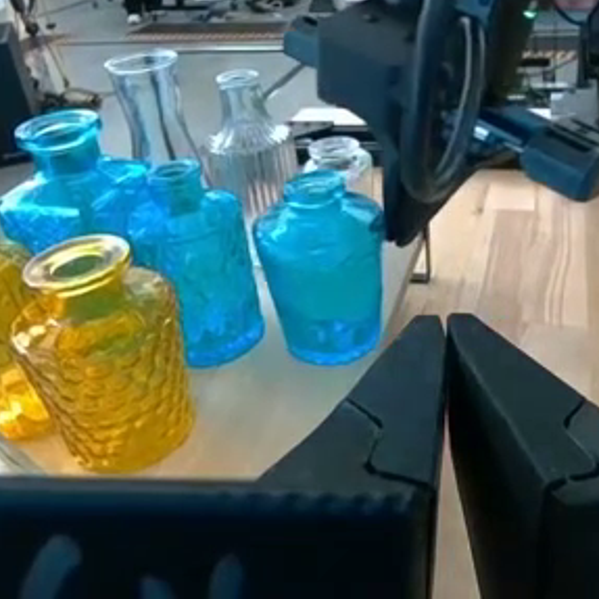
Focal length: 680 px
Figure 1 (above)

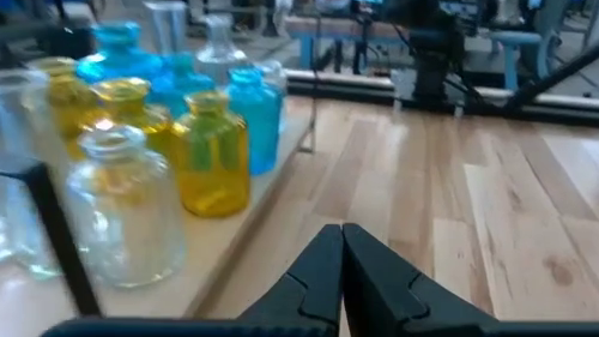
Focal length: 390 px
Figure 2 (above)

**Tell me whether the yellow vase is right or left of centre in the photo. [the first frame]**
left

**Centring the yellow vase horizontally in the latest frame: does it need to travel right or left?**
right

